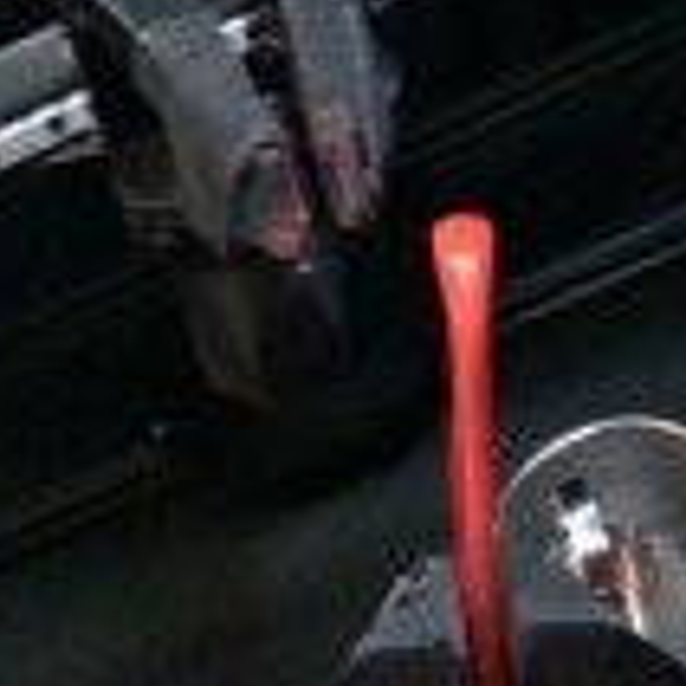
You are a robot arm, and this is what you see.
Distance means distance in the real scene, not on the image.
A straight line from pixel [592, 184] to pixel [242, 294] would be 230 mm long.
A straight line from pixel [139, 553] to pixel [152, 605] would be 38 mm long.
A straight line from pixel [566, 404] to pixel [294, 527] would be 158 mm long.
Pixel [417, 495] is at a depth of 545 mm.
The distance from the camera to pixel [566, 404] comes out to 535 mm.
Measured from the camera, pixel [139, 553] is 606 mm away.
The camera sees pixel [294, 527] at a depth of 566 mm.
